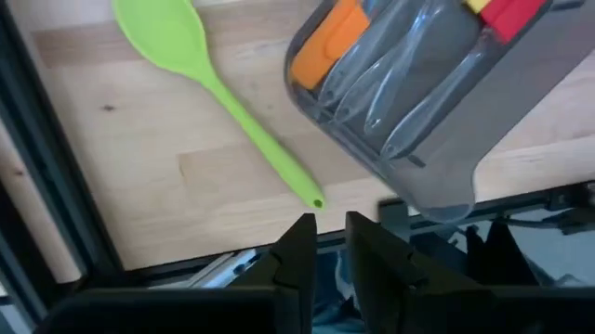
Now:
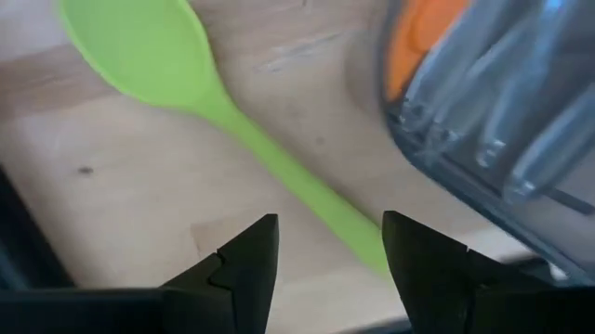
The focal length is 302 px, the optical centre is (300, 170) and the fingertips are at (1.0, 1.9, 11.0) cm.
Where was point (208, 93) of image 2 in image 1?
[200, 66]
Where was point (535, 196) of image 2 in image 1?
[399, 157]
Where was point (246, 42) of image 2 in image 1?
[230, 37]
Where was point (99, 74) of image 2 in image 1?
[131, 43]
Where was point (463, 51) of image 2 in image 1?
[359, 59]
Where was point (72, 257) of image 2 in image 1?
[88, 170]
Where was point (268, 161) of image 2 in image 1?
[235, 115]
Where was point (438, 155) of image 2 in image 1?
[341, 124]
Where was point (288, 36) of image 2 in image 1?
[256, 37]
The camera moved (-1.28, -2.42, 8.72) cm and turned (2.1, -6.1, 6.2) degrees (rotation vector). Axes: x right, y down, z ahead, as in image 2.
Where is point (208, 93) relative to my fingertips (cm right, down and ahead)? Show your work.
Match in image 1: (200, 66)
Lens distortion: small
Without the rotation = (200, 66) rotated by (-2.1, 6.1, -6.2) degrees = (226, 90)
Shift in x = 226 − 208 = 18 px
Pixels from centre = 226 − 300 = -74 px
Depth = (focal length × move right − pixels from centre × move ahead) / shift = (302 × (-1.28) − (-74) × 8.72) / 18 = (-386.56 − (-645.28)) / 18 = 258.72 / 18 = 14.4 cm
Right of the camera = (x − centre x) × depth / focal length = (208 − 300) × 14.4 / 302 = -4.4 cm
Down from the camera = (y − centre y) × depth / focal length = (93 − 170) × 14.4 / 302 = -3.7 cm
From the fingertips = (right, down, depth) − fingertips = (-4.4, -3.7, 14.4) − (1.0, 1.9, 11.0) = (-5.4, -5.6, 3.4) cm
Would closing now pinch that exact spot? no
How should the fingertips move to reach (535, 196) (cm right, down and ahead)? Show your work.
Match in image 1: (399, 157)
Lens distortion: small
Without the rotation = (399, 157) rotated by (-2.1, 6.1, -6.2) degrees = (434, 155)
Shift in x = 434 − 535 = -101 px
Pixels from centre = 434 − 300 = 134 px
Depth = (focal length × move right − pixels from centre × move ahead) / shift = (302 × (-1.28) − 134 × 8.72) / (-101) = (-386.56 − 1168.48) / (-101) = -1555.04 / (-101) = 15.4 cm
Right of the camera ≈ 12.2 cm
Down from the camera ≈ 1.4 cm
From the fingertips = (right, down, depth) − fingertips = (12.2, 1.4, 15.4) − (1.0, 1.9, 11.0) = (11.2, -0.5, 4.4) cm
Would closing now pinch that exact spot? no
